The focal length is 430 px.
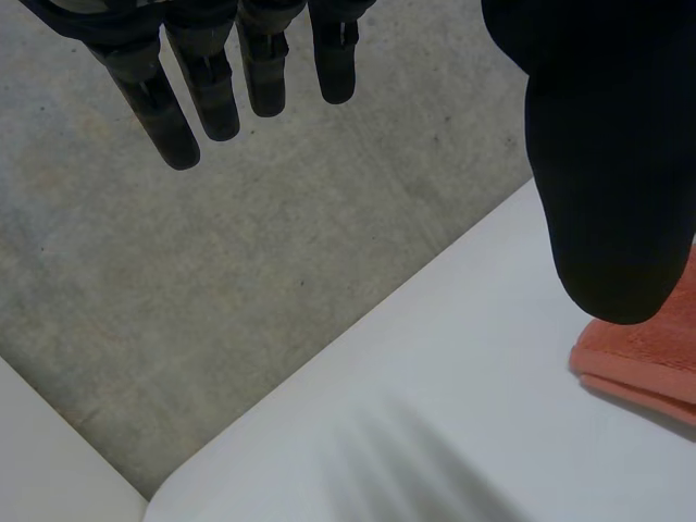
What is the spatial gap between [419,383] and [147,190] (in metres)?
0.433

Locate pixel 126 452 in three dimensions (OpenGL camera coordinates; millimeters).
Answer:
(-310, -263, -590)

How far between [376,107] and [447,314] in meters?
0.344

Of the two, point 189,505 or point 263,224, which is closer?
point 189,505

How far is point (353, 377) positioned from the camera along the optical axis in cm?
50.7

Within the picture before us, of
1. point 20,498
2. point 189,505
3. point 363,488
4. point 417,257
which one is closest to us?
point 363,488

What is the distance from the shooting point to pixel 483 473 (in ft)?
0.910

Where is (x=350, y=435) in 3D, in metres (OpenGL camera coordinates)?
(0.002, -0.163, -0.407)

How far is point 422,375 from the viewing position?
16.55 inches

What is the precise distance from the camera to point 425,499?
28.9 cm

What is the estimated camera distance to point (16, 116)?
20.78 inches

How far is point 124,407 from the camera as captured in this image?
0.586 m

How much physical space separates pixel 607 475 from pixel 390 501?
14.6cm

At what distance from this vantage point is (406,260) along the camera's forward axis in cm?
68.2

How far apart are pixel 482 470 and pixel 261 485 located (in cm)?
24.8

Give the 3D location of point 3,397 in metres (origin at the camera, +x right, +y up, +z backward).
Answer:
(-0.397, -0.153, -0.487)

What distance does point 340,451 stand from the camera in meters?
0.395

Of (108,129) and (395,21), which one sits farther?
(395,21)

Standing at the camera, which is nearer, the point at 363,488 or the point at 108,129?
the point at 363,488

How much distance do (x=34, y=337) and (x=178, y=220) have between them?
0.780 ft

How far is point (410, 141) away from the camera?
0.670 m

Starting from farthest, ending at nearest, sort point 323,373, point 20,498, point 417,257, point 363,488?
1. point 417,257
2. point 323,373
3. point 20,498
4. point 363,488

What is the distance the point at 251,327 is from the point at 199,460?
0.191 m
